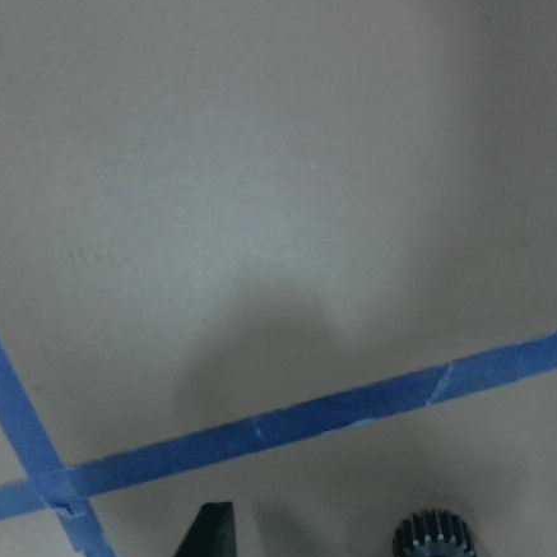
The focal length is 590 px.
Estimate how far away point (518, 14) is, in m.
0.12
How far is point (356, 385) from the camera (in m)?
0.15
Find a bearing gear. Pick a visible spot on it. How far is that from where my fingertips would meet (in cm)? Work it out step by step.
Where the fingertips would meet: at (411, 512), depth: about 16.0 cm
Bearing gear: at (434, 552), depth: about 15.2 cm
Forward = object depth - fingertip depth = 15.2 - 16.0 = -0.8 cm
Right of the fingertips: about 0.5 cm
Down from the fingertips: about 0.7 cm
Total distance = sqrt(forward^2 + right^2 + down^2) = sqrt((-0.8)^2 + 0.5^2 + 0.7^2) = 1.2 cm
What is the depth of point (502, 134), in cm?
13.1
